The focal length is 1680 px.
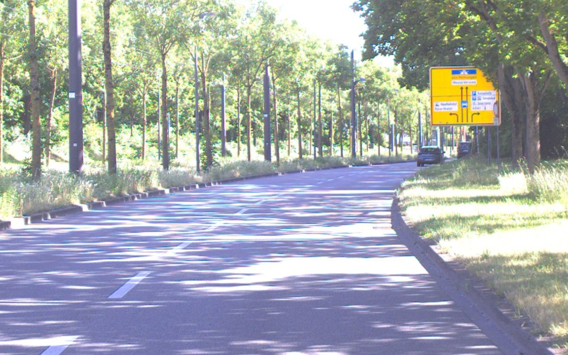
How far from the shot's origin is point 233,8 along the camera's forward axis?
54785 millimetres

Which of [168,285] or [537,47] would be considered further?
[537,47]

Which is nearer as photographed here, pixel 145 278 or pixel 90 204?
pixel 145 278

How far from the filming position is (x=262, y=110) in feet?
258

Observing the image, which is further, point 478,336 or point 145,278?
point 145,278

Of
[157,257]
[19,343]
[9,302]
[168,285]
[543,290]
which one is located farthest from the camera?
[157,257]

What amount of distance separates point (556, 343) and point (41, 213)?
63.5 feet

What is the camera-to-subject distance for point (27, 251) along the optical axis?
21.7m

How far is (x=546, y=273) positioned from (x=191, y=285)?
353 centimetres

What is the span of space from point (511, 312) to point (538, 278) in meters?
1.97

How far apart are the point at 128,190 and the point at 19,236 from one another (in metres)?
15.5

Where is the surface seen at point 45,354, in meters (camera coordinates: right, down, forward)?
(-1.64, 1.21, 11.56)

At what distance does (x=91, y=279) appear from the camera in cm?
1772

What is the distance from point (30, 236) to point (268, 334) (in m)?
13.1

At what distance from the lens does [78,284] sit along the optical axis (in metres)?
17.0

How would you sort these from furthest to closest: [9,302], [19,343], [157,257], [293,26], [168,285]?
[293,26] → [157,257] → [168,285] → [9,302] → [19,343]

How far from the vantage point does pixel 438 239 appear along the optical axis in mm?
22536

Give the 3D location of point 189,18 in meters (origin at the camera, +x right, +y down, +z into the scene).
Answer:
(-3.01, -5.06, 53.58)

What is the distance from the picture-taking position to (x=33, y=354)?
11.5 meters

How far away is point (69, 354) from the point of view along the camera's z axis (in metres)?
11.6

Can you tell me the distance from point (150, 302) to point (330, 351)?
381 cm

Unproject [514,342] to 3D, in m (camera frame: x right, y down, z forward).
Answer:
(1.69, 1.20, 12.38)

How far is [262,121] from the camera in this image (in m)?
78.5
